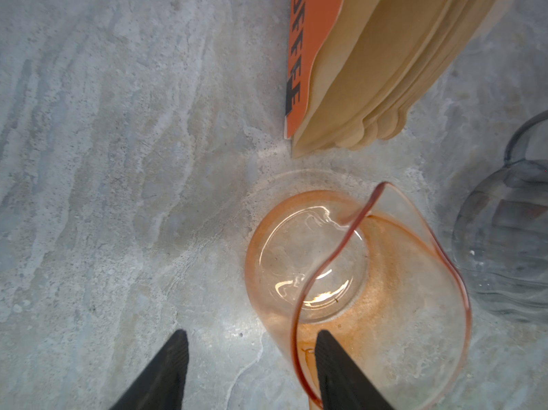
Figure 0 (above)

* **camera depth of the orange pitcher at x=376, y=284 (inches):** 7.3
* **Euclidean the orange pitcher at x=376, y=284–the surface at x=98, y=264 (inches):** 8.2
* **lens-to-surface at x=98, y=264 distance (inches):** 6.1
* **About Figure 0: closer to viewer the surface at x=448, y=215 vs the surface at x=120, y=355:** surface at x=120, y=355
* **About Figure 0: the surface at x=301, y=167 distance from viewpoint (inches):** 6.9
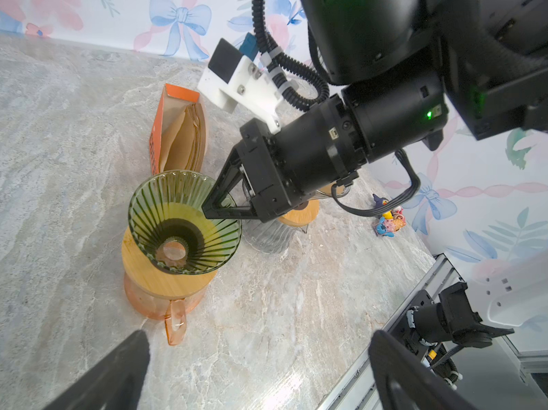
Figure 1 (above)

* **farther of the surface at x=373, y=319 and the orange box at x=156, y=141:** surface at x=373, y=319
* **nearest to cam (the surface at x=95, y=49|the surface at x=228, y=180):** surface at x=228, y=180
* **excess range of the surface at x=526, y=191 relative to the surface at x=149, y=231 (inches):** 13.6
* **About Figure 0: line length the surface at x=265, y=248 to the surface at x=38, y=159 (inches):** 6.7
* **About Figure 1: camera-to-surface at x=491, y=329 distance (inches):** 14.6
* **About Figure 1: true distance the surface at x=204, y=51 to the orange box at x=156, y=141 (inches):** 15.9
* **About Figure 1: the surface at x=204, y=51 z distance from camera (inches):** 24.5
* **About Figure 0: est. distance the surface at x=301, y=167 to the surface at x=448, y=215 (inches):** 4.9
